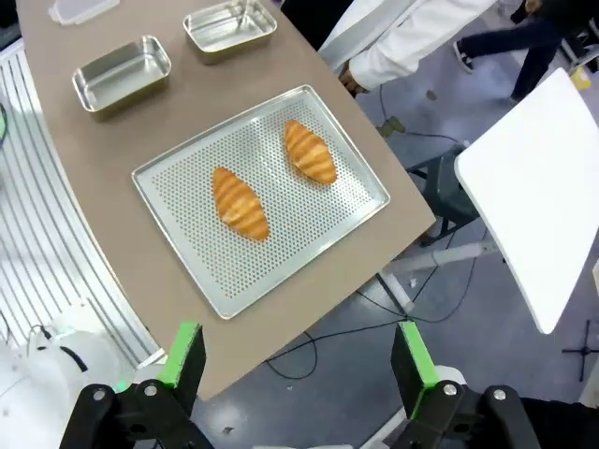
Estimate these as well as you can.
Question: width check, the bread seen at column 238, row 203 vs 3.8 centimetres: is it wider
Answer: Yes

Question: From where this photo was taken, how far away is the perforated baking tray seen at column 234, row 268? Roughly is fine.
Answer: 57 centimetres

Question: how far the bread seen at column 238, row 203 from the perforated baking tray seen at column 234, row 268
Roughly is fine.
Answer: 11 centimetres

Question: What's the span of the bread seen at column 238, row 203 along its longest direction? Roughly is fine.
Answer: 13 centimetres

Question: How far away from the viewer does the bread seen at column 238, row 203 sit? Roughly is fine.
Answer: 55 centimetres

